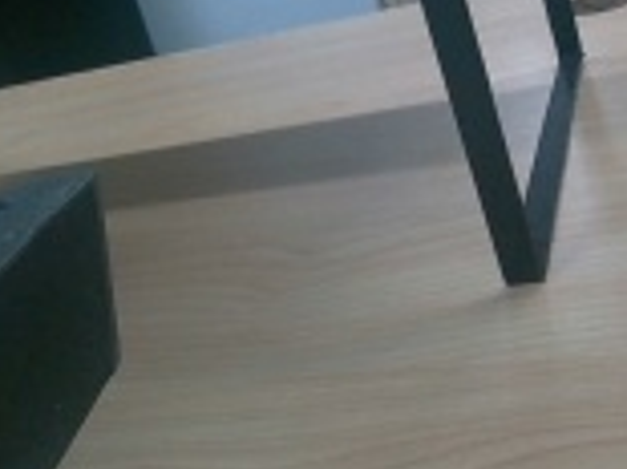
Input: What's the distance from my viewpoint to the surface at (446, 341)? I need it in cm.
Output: Roughly 25.1 centimeters
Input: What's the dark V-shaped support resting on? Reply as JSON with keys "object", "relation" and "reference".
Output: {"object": "dark V-shaped support", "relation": "on", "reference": "light wood-grain surface"}
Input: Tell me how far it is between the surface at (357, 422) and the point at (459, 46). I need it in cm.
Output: Roughly 10.1 centimeters
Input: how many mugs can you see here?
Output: There are zero mugs in view.
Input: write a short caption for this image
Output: A dark, angular support stands on a light wood-grain surface, with a dark block-like shape at the left edge.
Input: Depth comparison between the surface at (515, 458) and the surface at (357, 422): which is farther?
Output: The surface at (357, 422)
